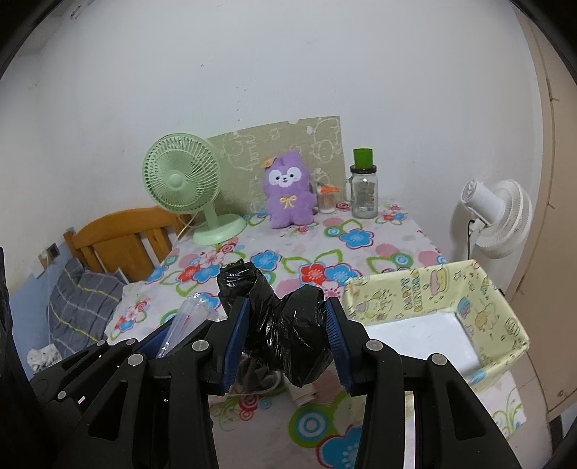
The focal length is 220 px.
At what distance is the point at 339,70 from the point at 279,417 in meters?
0.794

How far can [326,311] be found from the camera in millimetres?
113

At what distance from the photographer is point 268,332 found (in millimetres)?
120

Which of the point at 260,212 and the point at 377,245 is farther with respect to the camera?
the point at 260,212

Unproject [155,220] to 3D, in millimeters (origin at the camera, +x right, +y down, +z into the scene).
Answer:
(-510, -106, 751)

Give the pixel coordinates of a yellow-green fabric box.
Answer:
[433, 296]

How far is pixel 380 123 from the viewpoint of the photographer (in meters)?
0.567

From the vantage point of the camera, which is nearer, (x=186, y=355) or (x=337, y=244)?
(x=186, y=355)

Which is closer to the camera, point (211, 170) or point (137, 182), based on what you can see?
point (211, 170)

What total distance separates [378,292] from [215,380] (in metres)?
0.239

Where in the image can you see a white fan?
(494, 217)

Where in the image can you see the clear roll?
[188, 321]

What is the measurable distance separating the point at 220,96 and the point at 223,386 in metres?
0.733

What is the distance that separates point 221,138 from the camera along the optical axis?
627mm

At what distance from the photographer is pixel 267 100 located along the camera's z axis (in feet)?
1.832

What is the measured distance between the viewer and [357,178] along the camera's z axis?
54.1 centimetres

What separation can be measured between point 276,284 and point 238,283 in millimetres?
293

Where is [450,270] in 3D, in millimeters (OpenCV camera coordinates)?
(213, 30, 231)

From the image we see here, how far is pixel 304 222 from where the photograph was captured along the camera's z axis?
0.607m

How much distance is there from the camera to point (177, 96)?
1.778ft
